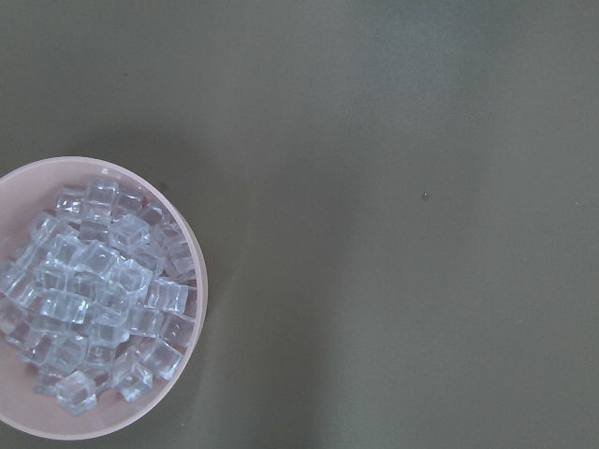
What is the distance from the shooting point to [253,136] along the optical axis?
397 millimetres

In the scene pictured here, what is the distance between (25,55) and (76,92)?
2.64 inches

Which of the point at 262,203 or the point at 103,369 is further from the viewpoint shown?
the point at 262,203

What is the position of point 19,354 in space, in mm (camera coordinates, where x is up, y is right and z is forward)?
(-105, -225, 345)

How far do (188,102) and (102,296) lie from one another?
7.49 inches

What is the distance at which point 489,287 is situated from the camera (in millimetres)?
370

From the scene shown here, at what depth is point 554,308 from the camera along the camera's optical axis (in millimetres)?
364

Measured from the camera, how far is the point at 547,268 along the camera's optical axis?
0.366 m

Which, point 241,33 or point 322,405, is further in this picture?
point 241,33

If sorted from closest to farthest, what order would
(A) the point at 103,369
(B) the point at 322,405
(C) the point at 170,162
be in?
1. (A) the point at 103,369
2. (B) the point at 322,405
3. (C) the point at 170,162

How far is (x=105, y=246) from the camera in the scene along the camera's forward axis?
34.1 centimetres

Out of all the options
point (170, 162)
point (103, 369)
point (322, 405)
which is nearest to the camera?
point (103, 369)

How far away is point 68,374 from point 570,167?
446mm

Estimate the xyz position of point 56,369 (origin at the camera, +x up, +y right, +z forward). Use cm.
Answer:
(-11.6, -19.2, 34.0)

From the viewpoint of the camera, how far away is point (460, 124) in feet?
1.245

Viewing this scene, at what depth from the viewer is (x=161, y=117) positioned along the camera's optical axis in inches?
16.01

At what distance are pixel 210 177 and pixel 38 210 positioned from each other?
0.143 meters

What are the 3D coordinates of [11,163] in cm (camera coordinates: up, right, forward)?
(5.8, -28.1, 41.9)

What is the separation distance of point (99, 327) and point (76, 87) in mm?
236

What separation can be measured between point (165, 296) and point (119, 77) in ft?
0.728

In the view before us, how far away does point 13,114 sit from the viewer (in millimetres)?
422

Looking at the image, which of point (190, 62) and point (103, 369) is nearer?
point (103, 369)

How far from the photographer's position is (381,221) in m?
0.382
